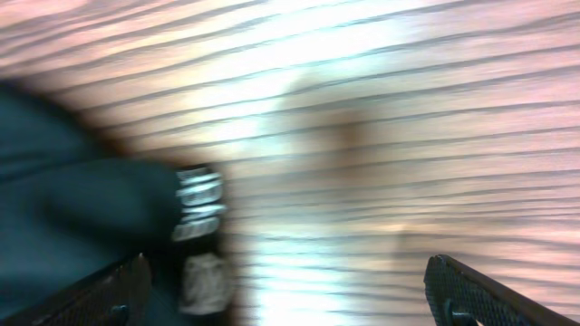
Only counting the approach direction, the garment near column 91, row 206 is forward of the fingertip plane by 0.039 m.
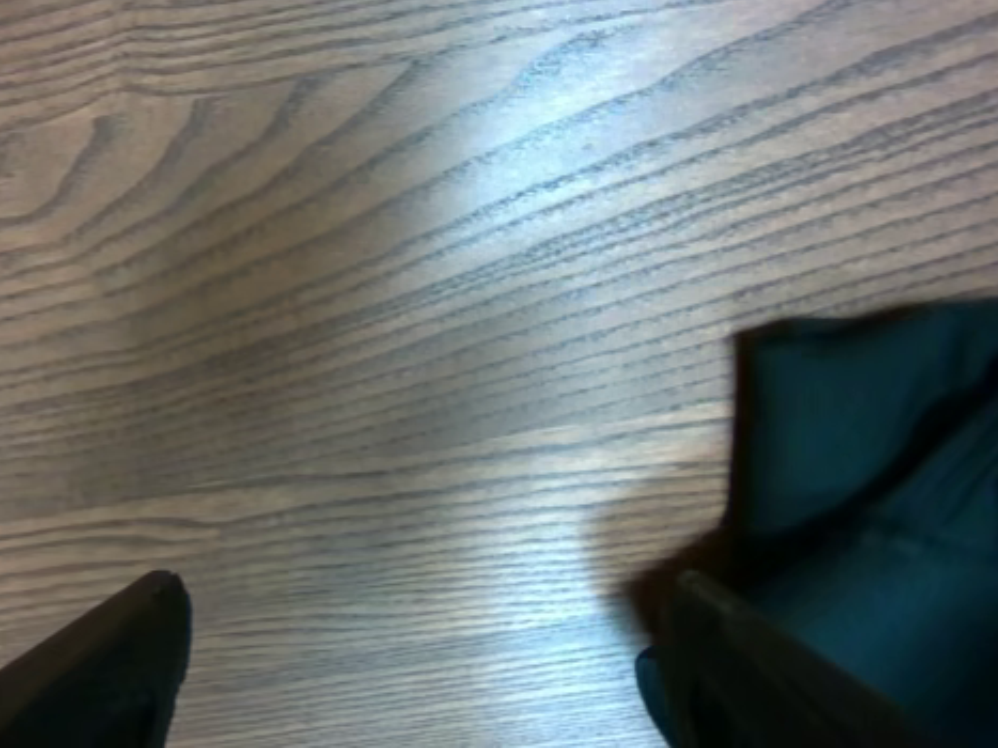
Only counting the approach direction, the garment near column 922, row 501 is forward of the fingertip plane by 0.107 m.
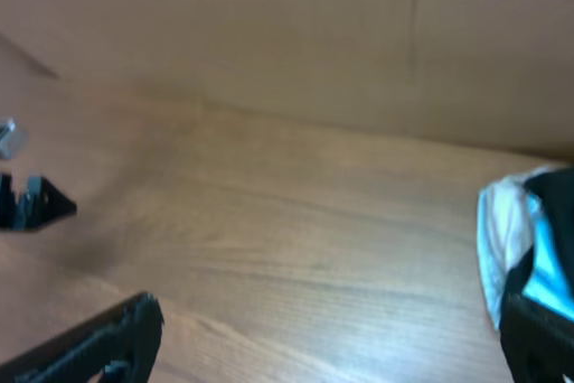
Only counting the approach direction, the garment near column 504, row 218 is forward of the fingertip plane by 0.329 m.
